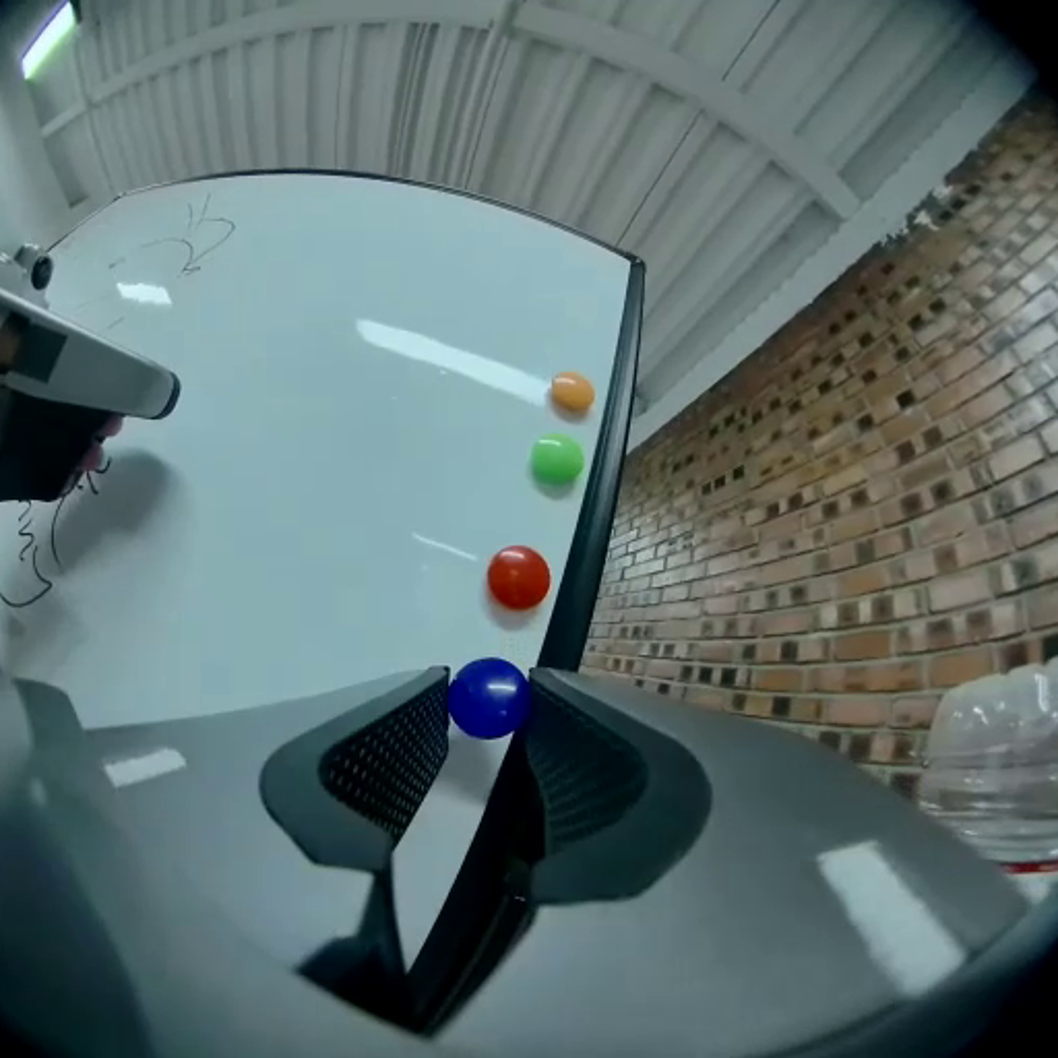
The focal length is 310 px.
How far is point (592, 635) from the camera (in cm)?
125.6
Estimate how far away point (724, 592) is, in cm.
73.8
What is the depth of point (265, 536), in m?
0.13
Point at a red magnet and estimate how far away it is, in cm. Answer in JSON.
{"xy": [521, 579], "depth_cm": 13.7}
